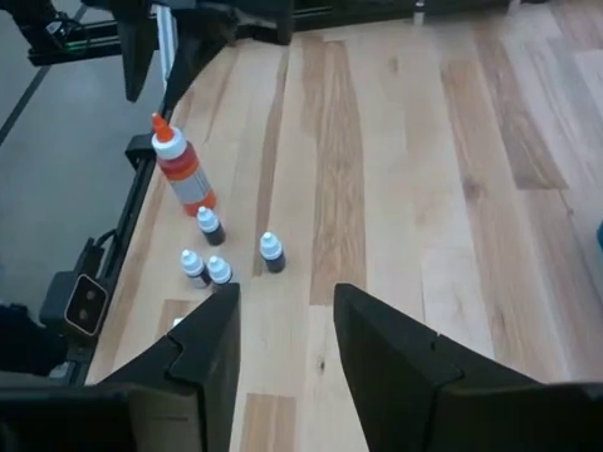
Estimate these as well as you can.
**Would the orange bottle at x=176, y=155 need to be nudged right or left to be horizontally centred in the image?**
right

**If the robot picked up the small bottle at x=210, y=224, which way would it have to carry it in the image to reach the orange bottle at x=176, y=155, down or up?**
up

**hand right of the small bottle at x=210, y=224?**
yes

